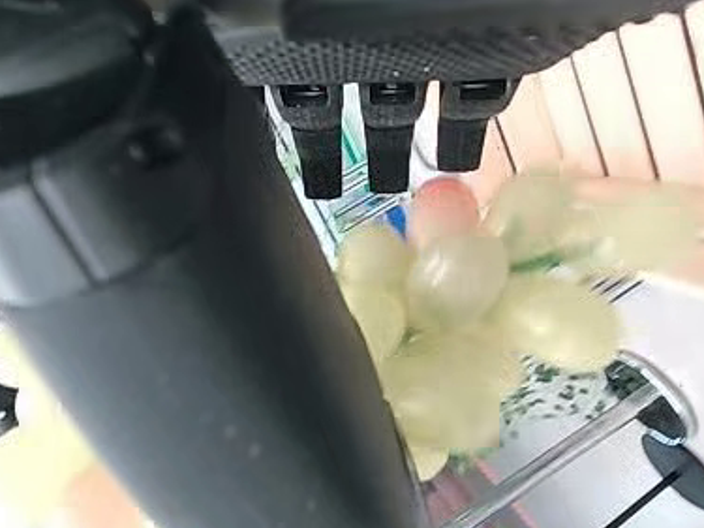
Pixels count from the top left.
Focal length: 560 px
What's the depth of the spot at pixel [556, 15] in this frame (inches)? 2.6
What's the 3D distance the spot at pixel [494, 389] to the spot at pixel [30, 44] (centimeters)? 13.2
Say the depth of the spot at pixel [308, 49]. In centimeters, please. 8.2
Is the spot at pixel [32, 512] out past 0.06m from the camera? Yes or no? Yes.
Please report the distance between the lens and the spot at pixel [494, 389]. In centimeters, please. 15.2
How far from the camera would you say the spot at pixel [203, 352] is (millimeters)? 64
